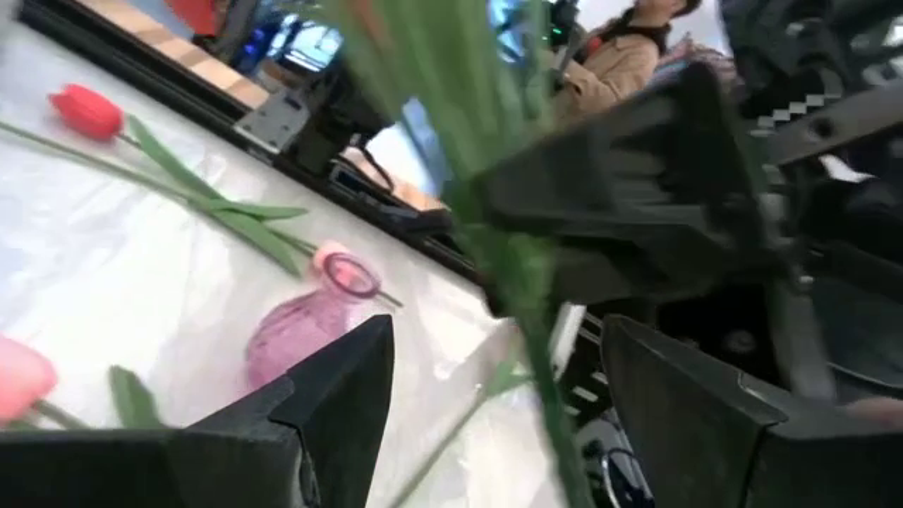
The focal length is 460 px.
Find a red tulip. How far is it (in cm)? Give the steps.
Position in the image: (92, 115)
Edges: (77, 129), (95, 93)
Apparent span = sqrt((95 - 77)^2 + (129 - 93)^2) = 40 px
Physical span ≈ 3.4 cm
Depth = focal length * physical span / apparent span = 460 * 3.4 / 40 = 39.1 cm
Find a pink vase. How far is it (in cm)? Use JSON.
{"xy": [305, 323], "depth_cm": 28.3}
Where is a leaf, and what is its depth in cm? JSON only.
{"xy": [133, 397], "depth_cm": 24.9}
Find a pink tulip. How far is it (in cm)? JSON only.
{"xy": [26, 369], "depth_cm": 20.7}
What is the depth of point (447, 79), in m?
0.100
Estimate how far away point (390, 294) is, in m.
0.476
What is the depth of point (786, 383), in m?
0.142
